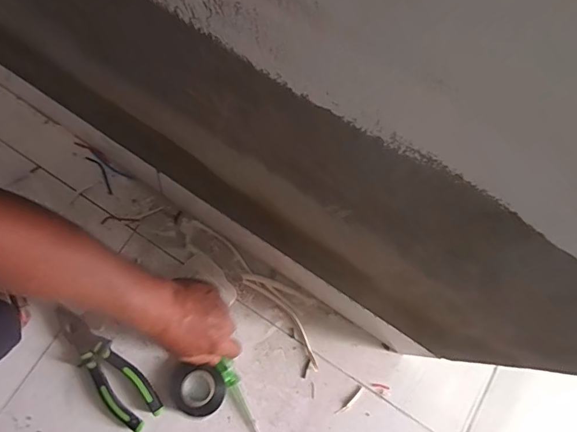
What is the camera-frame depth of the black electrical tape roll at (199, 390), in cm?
54.1
